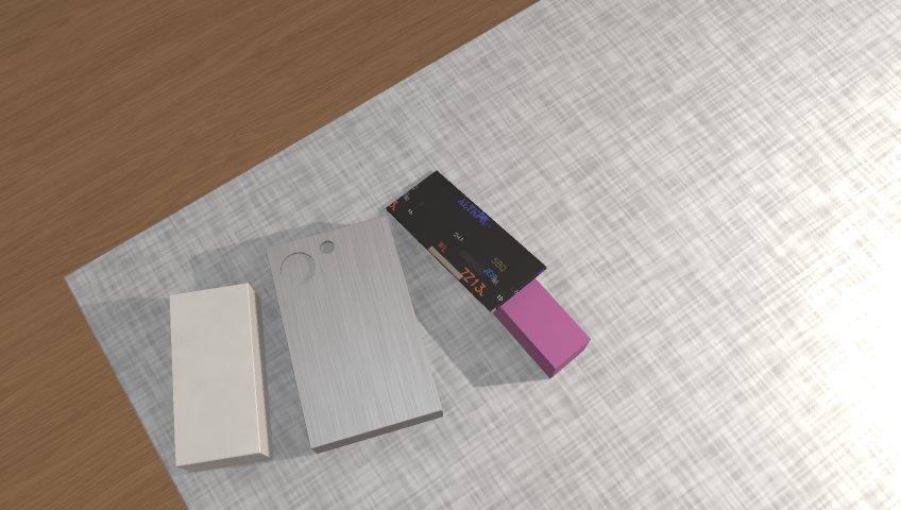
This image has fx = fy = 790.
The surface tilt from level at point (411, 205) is 18 deg.
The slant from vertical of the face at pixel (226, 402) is 90 deg.
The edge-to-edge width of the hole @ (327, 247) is 1.4cm.
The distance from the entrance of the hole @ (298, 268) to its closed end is 0.3cm.
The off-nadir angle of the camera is 20 deg.
